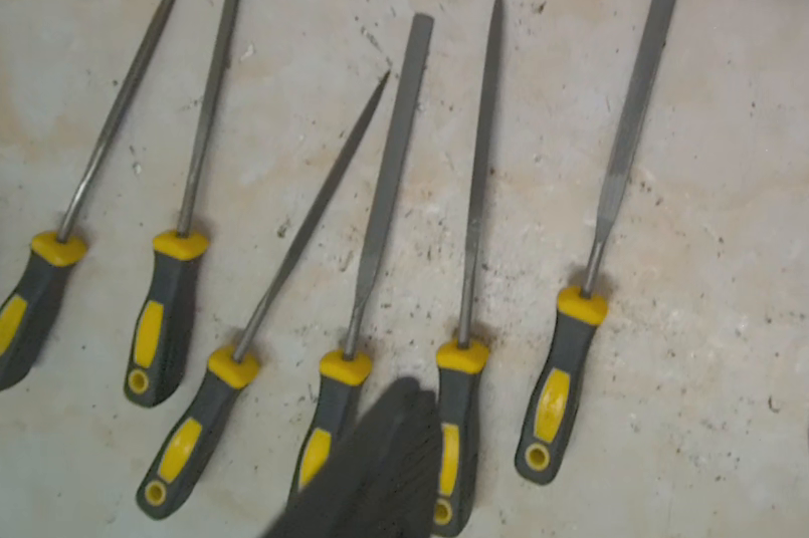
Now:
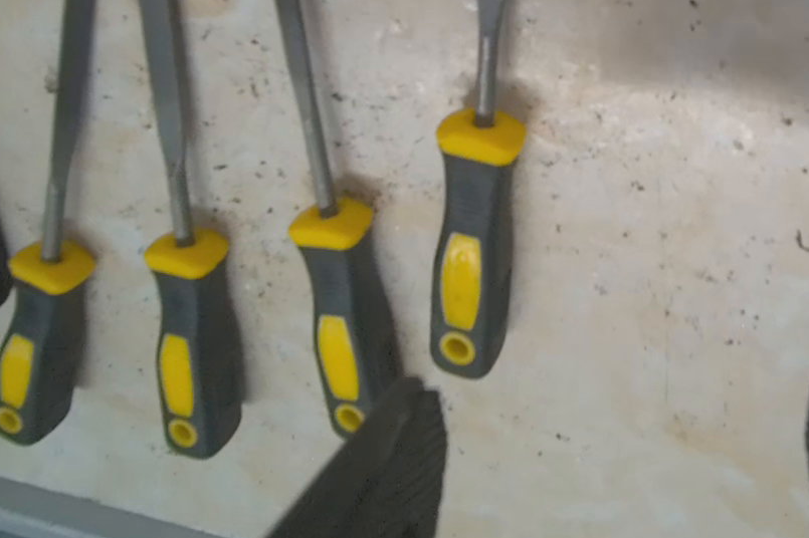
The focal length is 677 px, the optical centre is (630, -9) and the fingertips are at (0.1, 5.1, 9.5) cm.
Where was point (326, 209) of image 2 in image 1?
[462, 343]
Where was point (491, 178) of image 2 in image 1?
[586, 333]
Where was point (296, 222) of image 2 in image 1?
[440, 350]
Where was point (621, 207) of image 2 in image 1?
[658, 367]
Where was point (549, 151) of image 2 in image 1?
[618, 322]
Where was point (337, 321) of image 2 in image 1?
[452, 429]
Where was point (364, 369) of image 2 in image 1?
[461, 471]
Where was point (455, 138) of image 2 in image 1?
[568, 302]
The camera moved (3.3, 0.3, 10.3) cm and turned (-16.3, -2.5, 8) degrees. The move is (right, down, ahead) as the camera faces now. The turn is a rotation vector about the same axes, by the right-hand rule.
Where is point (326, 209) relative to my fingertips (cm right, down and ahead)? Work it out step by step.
Match in image 1: (462, 343)
Lens distortion: small
Corrected for the turn = (462, 343) rotated by (16.3, 2.5, -8) degrees = (541, 139)
Parallax in x = 541 − 326 = 215 px
Pixels from centre = 541 − 630 = -89 px
Depth = (focal length × move right − pixels from centre × move ahead) ÷ parallax = (677 × 3.3 − (-89) × 10.3) ÷ 215 = (2234.1 − (-916.7)) ÷ 215 = 3150.8 ÷ 215 = 14.7 cm
Right of the camera ≈ -6.6 cm
Down from the camera ≈ 4.4 cm
Offset = (right, down, depth) − fingertips = (-6.6, 4.4, 14.7) − (0.1, 5.1, 9.5) = (-6.7, -0.7, 5.2) cm
Would closing now pinch that exact spot? no
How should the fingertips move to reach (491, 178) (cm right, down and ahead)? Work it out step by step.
Match in image 1: (586, 333)
Lens distortion: small
Corrected for the turn = (586, 333) rotated by (16.3, 2.5, -8) degrees = (649, 117)
Parallax in x = 649 − 491 = 158 px
Pixels from centre = 649 − 630 = 19 px
Depth = (focal length × move right − pixels from centre × move ahead) ÷ parallax = (677 × 3.3 − 19 × 10.3) ÷ 158 = (2234.1 − 195.7) ÷ 158 = 2038.4 ÷ 158 = 12.9 cm
Right of the camera ≈ -2.6 cm
Down from the camera ≈ 3.3 cm
Offset = (right, down, depth) − fingertips = (-2.6, 3.3, 12.9) − (0.1, 5.1, 9.5) = (-2.7, -1.8, 3.4) cm
Would closing now pinch that exact spot? no
